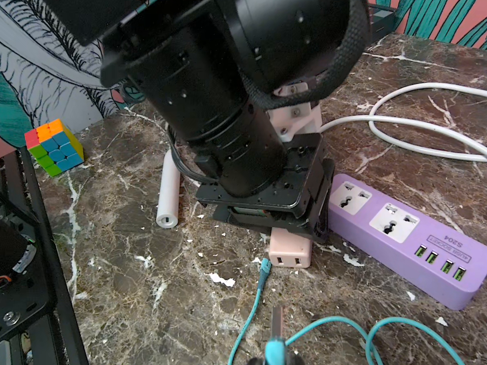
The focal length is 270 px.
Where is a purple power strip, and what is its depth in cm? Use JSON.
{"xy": [447, 263], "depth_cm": 22.5}
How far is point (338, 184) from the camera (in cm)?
29.8
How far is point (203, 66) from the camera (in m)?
0.14
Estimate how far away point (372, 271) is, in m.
0.26
